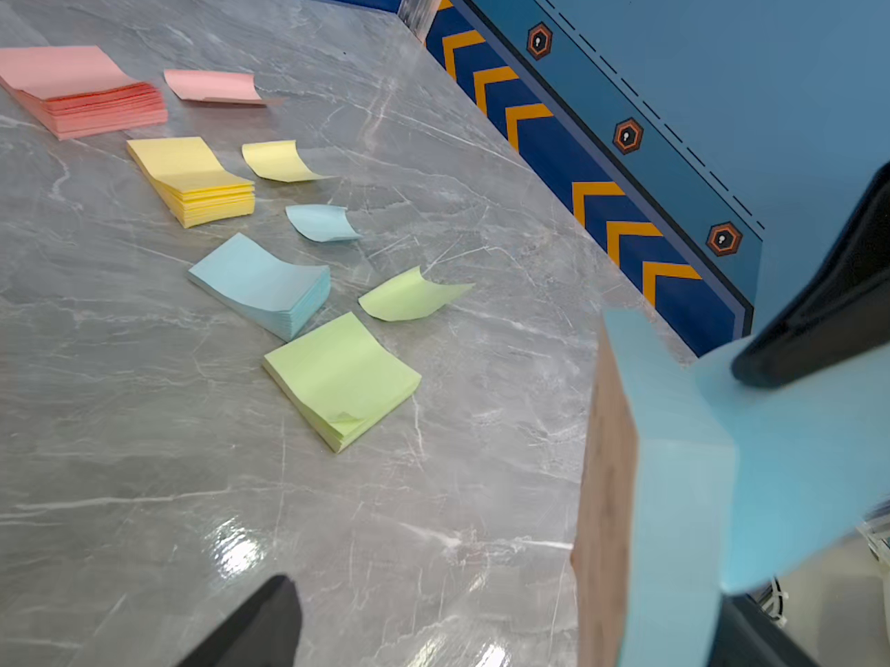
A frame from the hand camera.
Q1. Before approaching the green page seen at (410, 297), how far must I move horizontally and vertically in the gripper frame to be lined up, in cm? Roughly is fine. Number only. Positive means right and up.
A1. [-8, -7]

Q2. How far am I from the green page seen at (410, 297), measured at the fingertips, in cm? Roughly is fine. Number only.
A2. 34

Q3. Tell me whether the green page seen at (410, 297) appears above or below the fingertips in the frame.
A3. above

